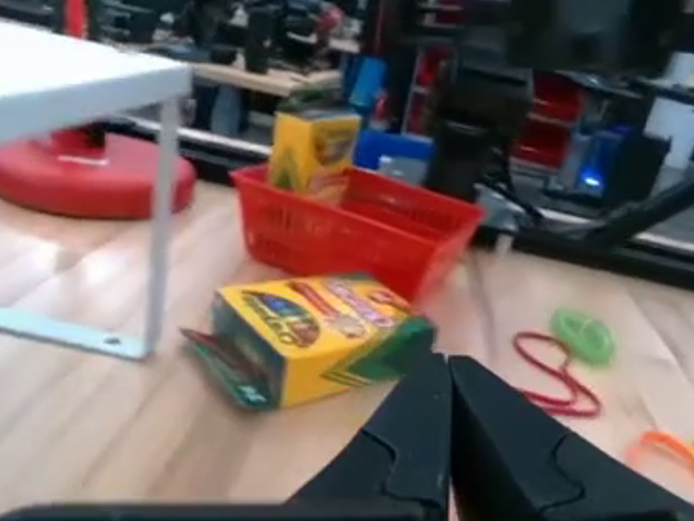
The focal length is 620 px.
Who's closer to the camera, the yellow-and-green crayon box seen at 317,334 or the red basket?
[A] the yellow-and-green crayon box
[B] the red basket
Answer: [A]
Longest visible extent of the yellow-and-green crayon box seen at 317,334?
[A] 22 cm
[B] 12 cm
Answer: [B]
